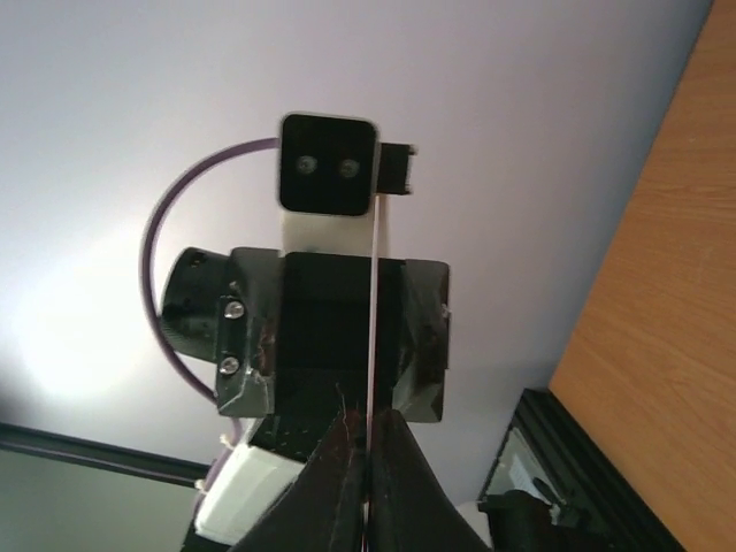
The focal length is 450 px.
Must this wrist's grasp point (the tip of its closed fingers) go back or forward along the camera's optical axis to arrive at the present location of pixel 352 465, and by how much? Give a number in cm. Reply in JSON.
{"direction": "back", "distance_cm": 2.9}

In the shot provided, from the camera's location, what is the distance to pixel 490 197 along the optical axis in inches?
26.62

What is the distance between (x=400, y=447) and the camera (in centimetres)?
7.1

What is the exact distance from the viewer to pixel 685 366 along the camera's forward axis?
1.464 ft

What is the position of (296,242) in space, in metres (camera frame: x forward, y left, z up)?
(0.195, 0.031, 0.014)

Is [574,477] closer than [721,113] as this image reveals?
No

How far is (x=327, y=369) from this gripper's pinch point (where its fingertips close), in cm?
9.1

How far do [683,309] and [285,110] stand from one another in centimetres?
54.9

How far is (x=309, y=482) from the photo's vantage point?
0.200 ft

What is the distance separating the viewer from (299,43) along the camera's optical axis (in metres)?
0.61

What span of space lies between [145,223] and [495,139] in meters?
0.54

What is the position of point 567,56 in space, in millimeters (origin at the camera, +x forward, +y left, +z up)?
(625, -280, 304)

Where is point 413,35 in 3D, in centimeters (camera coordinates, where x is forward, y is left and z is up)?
(61.6, -6.3, 32.9)

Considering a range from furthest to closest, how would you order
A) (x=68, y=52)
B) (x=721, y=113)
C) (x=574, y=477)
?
1. (x=68, y=52)
2. (x=574, y=477)
3. (x=721, y=113)

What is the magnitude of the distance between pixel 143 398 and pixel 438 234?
562 mm

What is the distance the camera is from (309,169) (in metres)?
0.19

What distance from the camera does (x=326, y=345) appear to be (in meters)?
0.18

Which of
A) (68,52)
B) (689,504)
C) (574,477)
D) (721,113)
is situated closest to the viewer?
(689,504)

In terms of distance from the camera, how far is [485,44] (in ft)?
2.03

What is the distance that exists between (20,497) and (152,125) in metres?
0.71

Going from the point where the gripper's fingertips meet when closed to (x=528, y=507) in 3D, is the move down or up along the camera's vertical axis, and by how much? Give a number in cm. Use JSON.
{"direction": "down", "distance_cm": 20.5}

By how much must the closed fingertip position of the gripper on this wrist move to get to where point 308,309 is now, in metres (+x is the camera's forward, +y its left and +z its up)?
(0.090, 0.026, 0.018)

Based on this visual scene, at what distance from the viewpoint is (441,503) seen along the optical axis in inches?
2.24

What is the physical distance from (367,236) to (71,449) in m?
0.83

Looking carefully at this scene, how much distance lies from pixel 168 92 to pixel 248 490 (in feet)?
1.75

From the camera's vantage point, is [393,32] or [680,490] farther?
[393,32]

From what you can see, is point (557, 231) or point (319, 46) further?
point (557, 231)
